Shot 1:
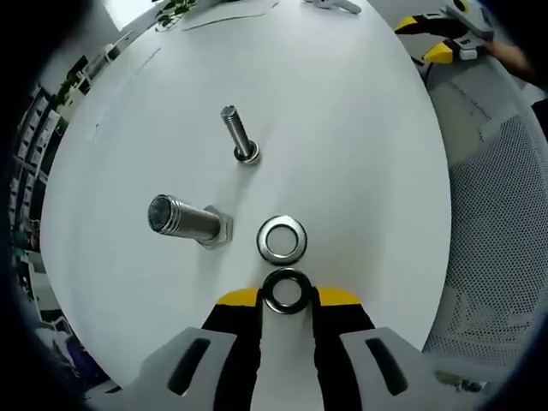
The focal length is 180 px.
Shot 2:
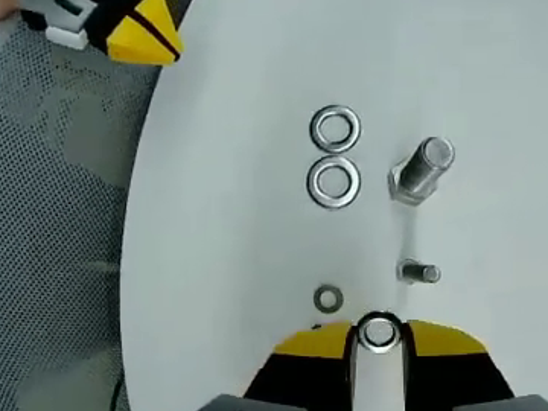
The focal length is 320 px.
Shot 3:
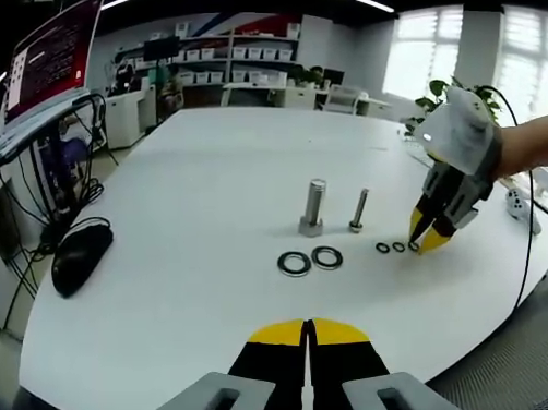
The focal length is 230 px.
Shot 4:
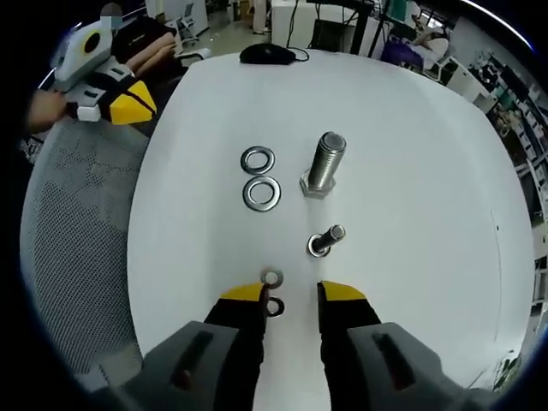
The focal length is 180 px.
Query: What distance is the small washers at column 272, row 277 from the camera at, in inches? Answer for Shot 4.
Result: Roughly 5.6 inches.
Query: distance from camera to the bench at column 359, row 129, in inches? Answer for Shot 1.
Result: That's 5.8 inches.
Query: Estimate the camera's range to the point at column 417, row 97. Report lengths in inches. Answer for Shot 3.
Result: Maybe 105.4 inches.
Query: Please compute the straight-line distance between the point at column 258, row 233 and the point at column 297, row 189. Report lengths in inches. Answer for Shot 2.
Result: Straight line: 1.6 inches.
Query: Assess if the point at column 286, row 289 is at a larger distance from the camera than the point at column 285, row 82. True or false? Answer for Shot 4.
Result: False
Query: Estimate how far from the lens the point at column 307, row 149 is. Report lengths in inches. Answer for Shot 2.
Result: Approximately 8.9 inches.
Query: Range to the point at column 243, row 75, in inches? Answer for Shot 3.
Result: It's 183.3 inches away.
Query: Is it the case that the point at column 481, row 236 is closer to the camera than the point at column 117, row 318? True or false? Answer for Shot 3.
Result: False
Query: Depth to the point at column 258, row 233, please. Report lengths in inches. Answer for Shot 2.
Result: The point at column 258, row 233 sits about 8.8 inches away.
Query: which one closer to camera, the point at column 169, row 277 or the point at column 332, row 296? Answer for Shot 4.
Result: Looks like the point at column 332, row 296.
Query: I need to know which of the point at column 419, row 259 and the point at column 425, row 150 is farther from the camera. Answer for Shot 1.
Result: The point at column 425, row 150.
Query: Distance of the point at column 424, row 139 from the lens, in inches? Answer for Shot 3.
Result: The depth is 7.0 inches.
